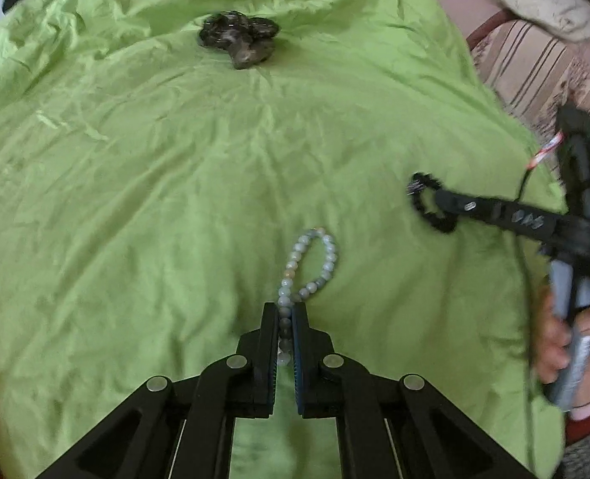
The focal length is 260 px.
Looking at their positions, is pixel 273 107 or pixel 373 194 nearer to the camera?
pixel 373 194

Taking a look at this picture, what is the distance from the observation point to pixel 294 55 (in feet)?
0.928

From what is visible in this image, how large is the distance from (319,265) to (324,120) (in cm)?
14.1

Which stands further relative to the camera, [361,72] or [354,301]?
[361,72]

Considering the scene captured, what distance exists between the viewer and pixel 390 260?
0.512 ft

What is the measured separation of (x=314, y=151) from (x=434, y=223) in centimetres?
10.8

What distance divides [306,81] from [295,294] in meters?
0.238

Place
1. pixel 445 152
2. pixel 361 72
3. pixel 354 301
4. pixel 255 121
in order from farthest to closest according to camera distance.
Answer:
pixel 361 72, pixel 445 152, pixel 255 121, pixel 354 301

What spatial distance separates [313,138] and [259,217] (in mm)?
93

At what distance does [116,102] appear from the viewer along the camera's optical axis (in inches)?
6.86

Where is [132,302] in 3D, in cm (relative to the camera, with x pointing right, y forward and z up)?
(-7.8, 10.4, -3.0)

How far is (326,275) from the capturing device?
0.139 metres

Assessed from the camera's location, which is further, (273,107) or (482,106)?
(482,106)

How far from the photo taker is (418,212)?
185mm

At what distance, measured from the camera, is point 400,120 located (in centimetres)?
25.3

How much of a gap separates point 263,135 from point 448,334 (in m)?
0.189

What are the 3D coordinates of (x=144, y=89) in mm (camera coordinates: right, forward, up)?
(-146, 191, 149)

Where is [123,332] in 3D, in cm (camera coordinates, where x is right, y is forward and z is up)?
(-8.0, 9.6, -4.4)

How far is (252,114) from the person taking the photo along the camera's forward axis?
194mm

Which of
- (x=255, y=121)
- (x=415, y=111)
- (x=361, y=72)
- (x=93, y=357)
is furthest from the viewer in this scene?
(x=361, y=72)

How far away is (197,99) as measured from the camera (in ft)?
0.628

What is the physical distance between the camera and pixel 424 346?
0.128 m

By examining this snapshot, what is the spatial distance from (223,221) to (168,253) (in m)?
0.034
